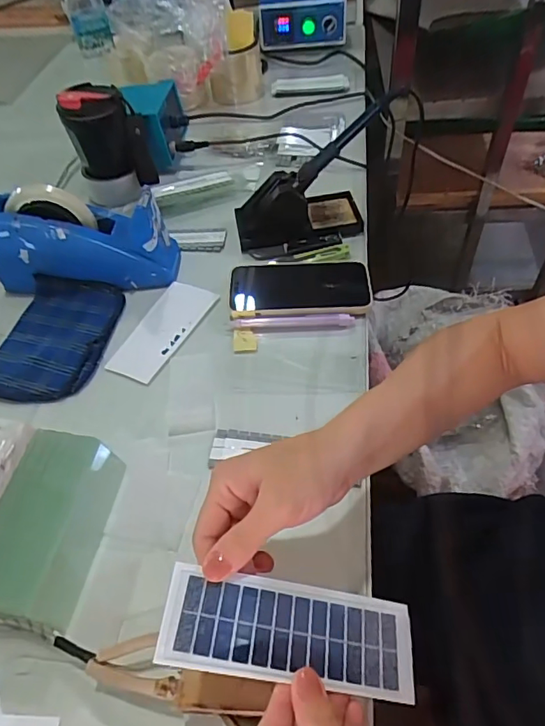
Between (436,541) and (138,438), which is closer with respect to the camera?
(138,438)

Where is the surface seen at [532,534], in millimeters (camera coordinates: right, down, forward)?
(273, 181, 532)

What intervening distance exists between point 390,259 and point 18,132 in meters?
1.013

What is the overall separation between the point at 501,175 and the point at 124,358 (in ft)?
3.801

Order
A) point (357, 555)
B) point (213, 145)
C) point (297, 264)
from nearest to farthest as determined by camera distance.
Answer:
1. point (357, 555)
2. point (297, 264)
3. point (213, 145)

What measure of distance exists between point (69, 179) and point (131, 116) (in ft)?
0.489

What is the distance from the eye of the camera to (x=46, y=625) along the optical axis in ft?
1.224

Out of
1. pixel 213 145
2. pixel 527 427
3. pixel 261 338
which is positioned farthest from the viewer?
pixel 527 427

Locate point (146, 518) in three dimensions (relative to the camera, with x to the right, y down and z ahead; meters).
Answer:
(-0.108, 0.133, 0.435)

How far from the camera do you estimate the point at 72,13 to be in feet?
2.556

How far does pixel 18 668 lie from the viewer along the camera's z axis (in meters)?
0.369

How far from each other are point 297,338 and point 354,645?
32.8cm

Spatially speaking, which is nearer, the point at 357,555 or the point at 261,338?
the point at 357,555

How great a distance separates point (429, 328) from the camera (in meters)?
1.023

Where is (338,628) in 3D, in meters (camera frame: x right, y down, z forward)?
(0.038, 0.153, 0.292)

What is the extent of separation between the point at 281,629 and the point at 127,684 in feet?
0.439

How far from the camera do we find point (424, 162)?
119.6 centimetres

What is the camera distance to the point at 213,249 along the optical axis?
66.4 cm

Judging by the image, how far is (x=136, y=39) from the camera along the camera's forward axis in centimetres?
80.3

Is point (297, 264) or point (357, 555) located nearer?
point (357, 555)

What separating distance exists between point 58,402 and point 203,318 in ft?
0.588

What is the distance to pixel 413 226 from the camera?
4.592ft

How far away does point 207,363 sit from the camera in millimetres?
539
